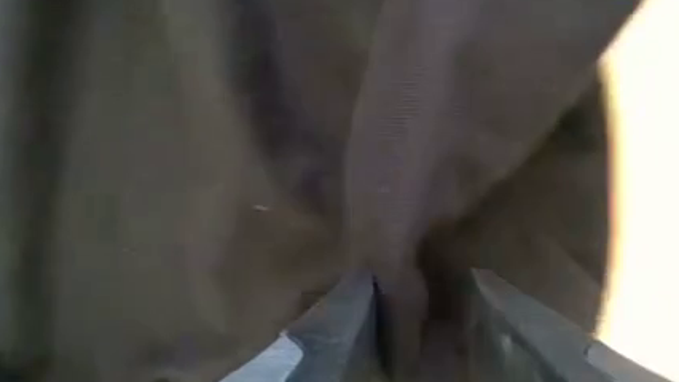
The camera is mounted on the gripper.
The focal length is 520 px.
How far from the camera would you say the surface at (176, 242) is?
Looks like 15.8 centimeters.
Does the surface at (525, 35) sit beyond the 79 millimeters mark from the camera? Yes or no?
yes
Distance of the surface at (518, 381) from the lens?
About 7.5 centimeters.
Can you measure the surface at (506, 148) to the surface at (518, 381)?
6.1 centimeters or so.
